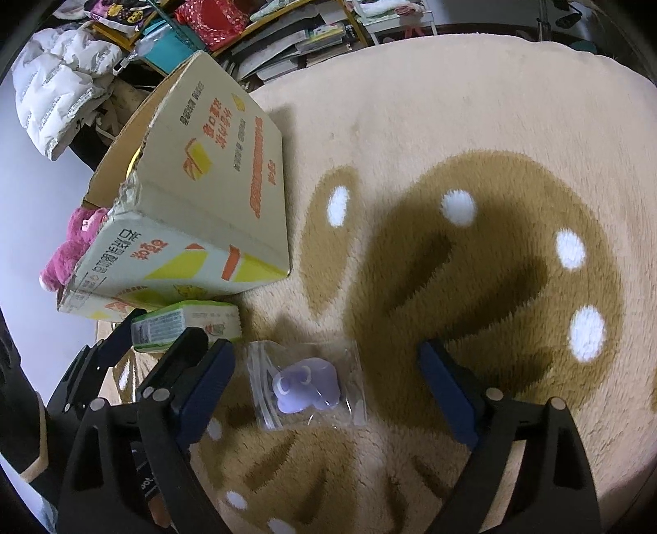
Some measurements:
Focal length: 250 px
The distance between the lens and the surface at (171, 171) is 8.4 centimetres.
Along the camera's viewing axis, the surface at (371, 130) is 15.9 centimetres out.
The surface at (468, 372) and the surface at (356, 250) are 8.8 centimetres apart.
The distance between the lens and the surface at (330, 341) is 13.5 centimetres.
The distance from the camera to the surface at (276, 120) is 21.9 centimetres.
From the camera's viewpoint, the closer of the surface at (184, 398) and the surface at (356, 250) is the surface at (184, 398).
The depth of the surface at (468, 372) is 7.8 centimetres.
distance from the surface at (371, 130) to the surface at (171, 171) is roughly 13.6 centimetres
